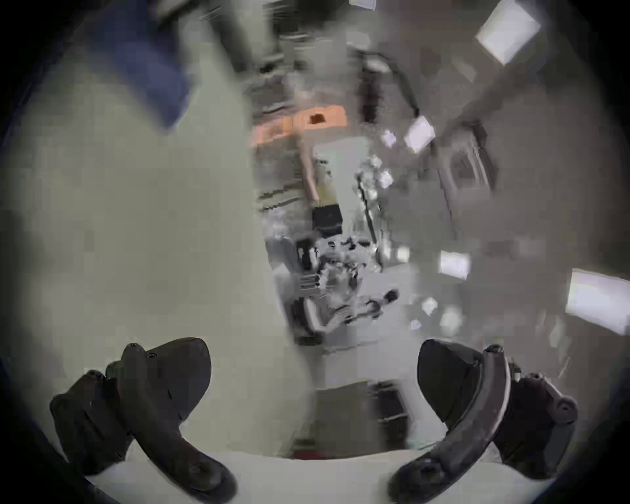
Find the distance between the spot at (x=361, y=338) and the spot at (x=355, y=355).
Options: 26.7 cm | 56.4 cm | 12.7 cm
56.4 cm
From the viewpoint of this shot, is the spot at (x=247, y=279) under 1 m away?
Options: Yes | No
Yes
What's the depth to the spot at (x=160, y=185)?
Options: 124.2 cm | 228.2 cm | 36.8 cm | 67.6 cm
36.8 cm
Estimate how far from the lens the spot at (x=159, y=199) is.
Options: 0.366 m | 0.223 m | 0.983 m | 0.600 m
0.366 m
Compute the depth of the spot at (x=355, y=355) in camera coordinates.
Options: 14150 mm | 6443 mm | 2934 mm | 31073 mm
2934 mm
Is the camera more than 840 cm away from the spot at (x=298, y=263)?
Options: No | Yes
No
